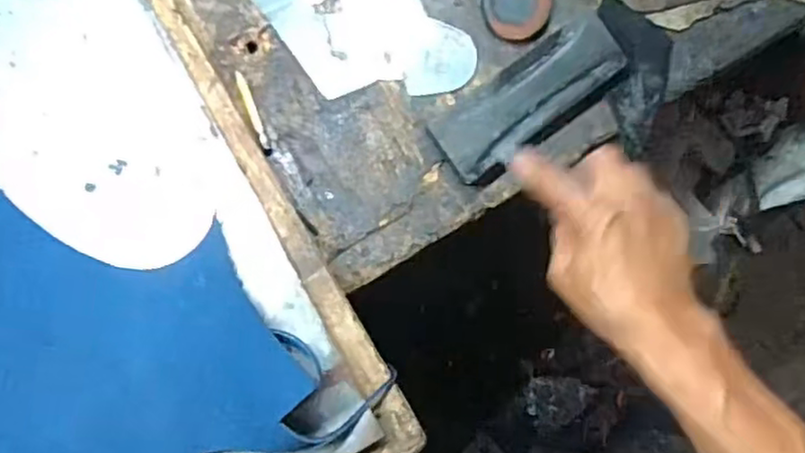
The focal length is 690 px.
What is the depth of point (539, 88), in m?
0.489
